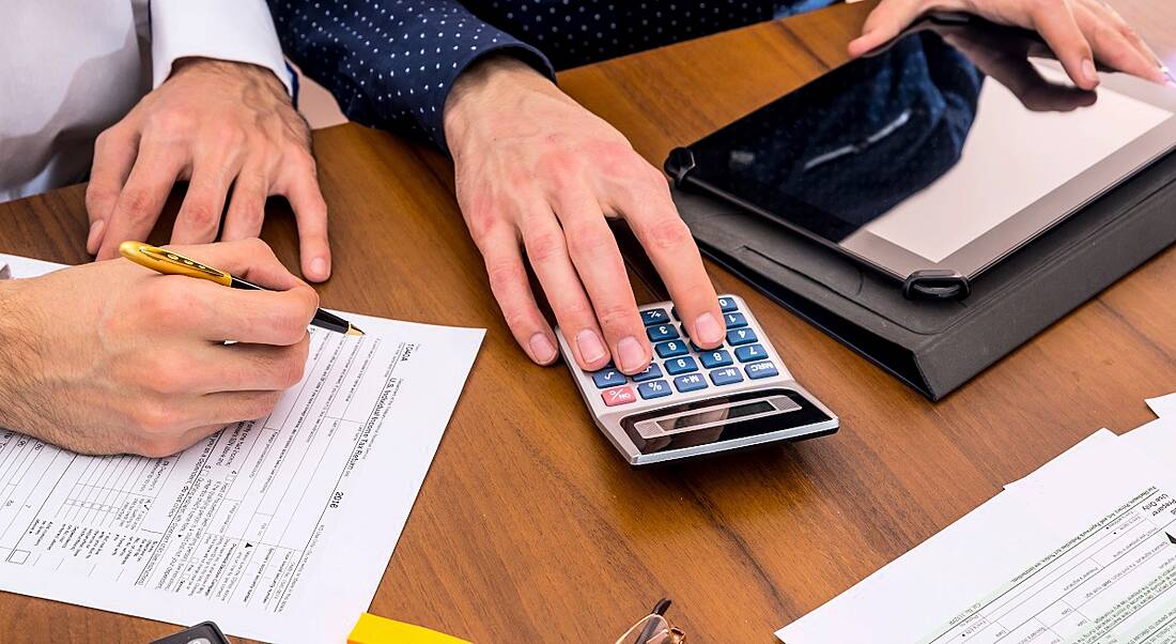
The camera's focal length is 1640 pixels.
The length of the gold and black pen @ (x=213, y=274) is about 12.0 centimetres.
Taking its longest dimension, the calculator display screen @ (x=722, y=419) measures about 9.5 centimetres.
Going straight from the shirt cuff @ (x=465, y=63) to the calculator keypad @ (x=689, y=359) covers 25.8 centimetres.
